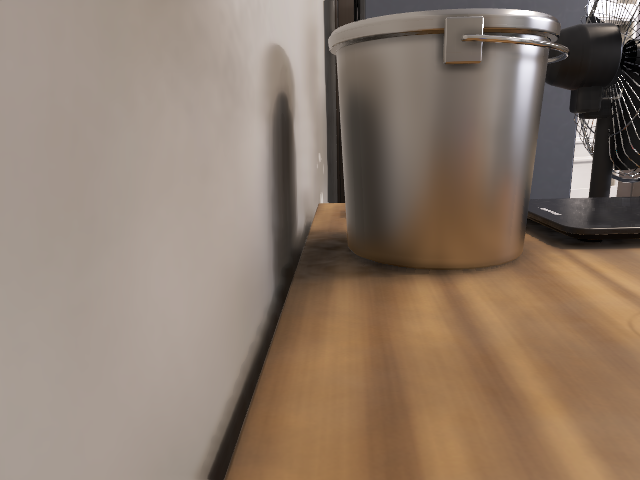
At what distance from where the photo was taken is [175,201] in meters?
0.160

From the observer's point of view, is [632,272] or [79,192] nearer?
[79,192]

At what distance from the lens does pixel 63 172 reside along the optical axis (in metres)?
0.097

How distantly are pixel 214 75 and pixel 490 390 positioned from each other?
18.2 cm

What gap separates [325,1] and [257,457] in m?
1.357

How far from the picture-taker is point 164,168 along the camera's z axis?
0.494 ft

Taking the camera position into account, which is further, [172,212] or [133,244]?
[172,212]

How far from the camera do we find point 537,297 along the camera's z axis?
330 millimetres

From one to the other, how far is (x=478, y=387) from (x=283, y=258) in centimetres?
23.2

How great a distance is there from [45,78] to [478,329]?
0.825ft

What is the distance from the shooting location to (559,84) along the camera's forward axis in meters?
0.822

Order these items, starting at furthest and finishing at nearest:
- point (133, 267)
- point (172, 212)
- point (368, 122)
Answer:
point (368, 122) > point (172, 212) > point (133, 267)

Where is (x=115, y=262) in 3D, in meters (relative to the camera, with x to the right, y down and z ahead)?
(-0.049, 0.005, 0.118)

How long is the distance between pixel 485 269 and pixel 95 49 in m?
0.343

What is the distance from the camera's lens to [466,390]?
0.220 m

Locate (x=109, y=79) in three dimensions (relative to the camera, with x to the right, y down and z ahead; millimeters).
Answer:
(-50, -38, 116)

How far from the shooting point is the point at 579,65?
2.569 feet

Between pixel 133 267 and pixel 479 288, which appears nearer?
pixel 133 267

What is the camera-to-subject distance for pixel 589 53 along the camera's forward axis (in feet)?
2.535

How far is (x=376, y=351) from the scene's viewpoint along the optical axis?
0.849 ft

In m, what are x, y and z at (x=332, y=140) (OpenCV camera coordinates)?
(0.046, -0.370, 1.832)

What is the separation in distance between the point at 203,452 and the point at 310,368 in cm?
7.0

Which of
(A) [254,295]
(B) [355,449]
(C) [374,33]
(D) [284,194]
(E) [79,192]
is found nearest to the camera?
(E) [79,192]
